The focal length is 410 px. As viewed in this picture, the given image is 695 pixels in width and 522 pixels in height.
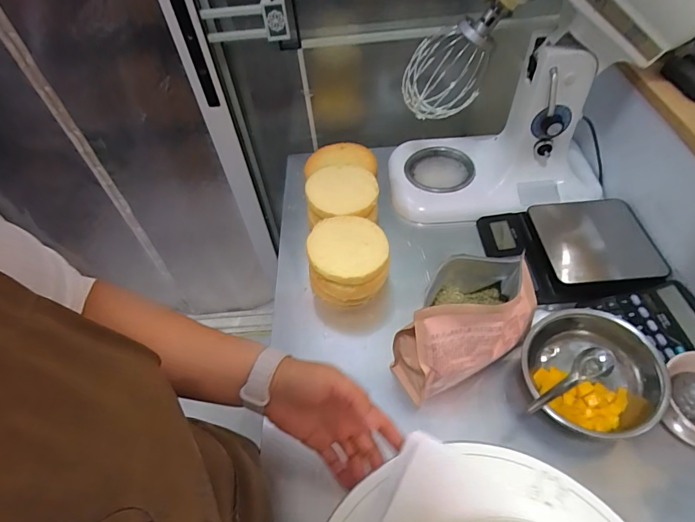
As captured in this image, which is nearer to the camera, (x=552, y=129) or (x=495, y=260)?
(x=495, y=260)

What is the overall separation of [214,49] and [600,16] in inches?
26.89

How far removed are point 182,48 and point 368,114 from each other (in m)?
0.623

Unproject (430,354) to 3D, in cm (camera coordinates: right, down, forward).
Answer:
(9.8, 11.1, 48.8)

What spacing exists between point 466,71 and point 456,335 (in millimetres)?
408

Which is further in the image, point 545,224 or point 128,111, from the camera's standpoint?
point 128,111

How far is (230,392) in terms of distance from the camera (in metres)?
0.393

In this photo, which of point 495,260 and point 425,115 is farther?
point 425,115

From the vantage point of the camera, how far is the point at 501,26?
2.508 ft

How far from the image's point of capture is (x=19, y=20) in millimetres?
867

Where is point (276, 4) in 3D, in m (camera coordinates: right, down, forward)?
(-0.131, -0.475, 0.762)

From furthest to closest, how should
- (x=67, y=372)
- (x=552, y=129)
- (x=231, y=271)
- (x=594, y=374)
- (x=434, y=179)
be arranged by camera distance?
(x=231, y=271) → (x=434, y=179) → (x=552, y=129) → (x=594, y=374) → (x=67, y=372)

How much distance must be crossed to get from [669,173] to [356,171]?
51.1cm

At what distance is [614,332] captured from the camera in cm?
56.2

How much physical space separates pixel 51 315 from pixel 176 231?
1.183 meters

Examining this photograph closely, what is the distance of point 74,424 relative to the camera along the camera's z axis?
19.9cm

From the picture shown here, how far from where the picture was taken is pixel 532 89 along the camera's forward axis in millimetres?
654

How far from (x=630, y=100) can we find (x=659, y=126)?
0.059 metres

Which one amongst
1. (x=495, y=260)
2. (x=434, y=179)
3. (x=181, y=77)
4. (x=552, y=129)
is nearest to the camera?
(x=495, y=260)

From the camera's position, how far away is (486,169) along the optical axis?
76.3 cm

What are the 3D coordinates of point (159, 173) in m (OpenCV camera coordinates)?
(-0.544, -0.253, 1.195)

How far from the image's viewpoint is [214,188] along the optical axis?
3.971 ft

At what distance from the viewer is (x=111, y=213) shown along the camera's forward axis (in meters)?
1.275
